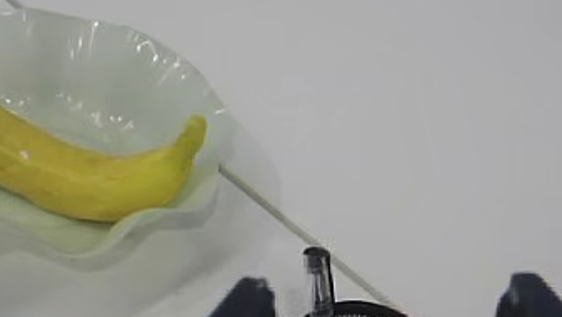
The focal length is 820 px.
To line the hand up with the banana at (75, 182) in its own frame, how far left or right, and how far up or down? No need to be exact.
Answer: left 7 inches, then down 6 inches
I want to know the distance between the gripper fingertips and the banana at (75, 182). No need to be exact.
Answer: 16 inches
